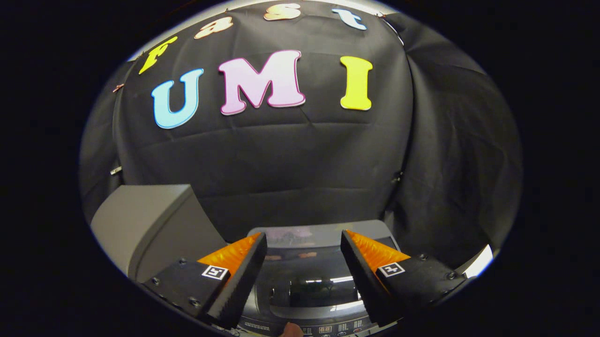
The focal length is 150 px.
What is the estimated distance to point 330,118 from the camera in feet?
1.919

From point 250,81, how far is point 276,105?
0.542 ft

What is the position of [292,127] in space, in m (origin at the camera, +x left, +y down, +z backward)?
(0.044, -0.222, -0.589)

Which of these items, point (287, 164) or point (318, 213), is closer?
point (287, 164)

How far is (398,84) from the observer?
49.6 centimetres

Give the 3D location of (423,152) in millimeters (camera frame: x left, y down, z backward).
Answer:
(-600, -131, -585)

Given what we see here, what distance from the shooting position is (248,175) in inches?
26.42

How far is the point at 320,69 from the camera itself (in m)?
0.471

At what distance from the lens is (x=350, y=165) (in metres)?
0.702

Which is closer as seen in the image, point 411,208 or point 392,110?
point 392,110

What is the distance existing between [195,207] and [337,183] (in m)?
0.639

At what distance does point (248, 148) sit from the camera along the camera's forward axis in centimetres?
61.1

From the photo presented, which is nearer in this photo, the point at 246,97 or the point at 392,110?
the point at 246,97

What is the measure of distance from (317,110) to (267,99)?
20.4cm

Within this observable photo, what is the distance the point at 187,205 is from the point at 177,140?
1.939ft

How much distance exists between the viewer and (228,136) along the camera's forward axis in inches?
22.63

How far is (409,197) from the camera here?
71.5 centimetres
